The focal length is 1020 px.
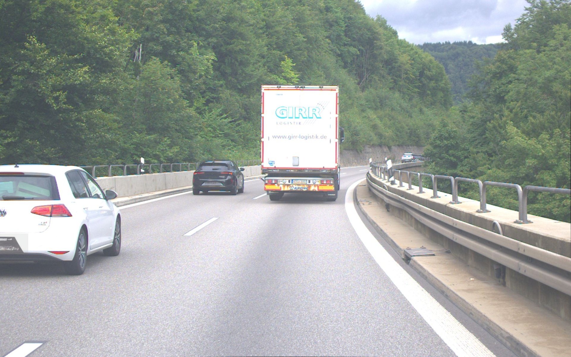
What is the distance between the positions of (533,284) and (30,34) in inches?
1216

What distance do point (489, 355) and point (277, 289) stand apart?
435cm

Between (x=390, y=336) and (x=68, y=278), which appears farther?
(x=68, y=278)

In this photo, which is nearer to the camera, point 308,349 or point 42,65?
point 308,349

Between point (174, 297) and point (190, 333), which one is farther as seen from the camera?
point (174, 297)

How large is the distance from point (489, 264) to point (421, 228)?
739 centimetres

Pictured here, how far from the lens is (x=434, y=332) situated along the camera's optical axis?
357 inches

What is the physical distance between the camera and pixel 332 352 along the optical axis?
8.04 m

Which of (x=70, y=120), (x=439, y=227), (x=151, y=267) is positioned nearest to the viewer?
(x=151, y=267)

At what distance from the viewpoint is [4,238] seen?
11519mm

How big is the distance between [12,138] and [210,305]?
81.4 feet

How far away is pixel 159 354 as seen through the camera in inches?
311

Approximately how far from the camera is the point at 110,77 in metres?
38.8

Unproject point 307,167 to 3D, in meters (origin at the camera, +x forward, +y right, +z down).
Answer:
(33.00, 0.79, -0.22)

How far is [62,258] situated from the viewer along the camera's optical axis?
1173 centimetres

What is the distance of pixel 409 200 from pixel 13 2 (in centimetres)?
1797

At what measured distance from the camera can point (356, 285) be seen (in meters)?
12.5

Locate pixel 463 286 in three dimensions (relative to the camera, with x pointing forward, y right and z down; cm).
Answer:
(1137, 201, 123)

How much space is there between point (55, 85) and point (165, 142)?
20.4 meters

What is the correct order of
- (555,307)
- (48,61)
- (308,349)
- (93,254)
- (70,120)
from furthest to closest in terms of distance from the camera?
(70,120)
(48,61)
(93,254)
(555,307)
(308,349)

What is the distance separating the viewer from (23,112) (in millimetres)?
38644

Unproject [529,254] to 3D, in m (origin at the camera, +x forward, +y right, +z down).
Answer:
(9.77, 2.36, 0.76)

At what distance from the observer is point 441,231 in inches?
683
